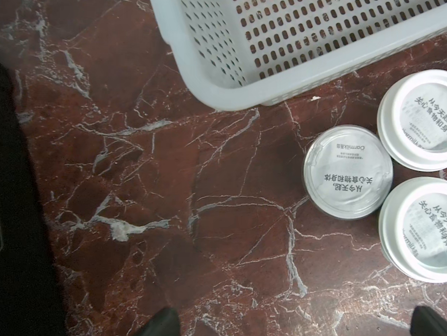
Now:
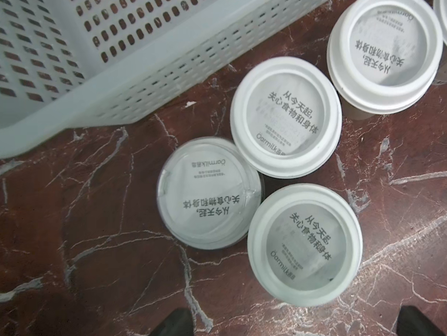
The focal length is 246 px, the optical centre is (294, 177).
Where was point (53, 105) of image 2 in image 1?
[273, 77]
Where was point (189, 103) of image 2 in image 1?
[314, 98]
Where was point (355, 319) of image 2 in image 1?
hidden
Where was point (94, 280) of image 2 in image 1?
[211, 231]
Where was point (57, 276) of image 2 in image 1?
[182, 221]
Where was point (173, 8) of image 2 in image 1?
[315, 18]
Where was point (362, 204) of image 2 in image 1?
out of view
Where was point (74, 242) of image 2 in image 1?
[201, 196]
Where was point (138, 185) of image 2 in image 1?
[261, 158]
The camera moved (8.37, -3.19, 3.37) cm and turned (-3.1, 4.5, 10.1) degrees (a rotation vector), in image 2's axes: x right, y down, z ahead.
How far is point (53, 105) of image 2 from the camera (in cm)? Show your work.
Match in image 1: (273, 77)
Lens distortion: small, but non-square pixels can throw off triangulation
Estimated depth ≈ 12.4 cm
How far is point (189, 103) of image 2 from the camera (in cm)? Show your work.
Match in image 1: (314, 98)
Lens distortion: small, but non-square pixels can throw off triangulation
Estimated depth ≈ 22.9 cm
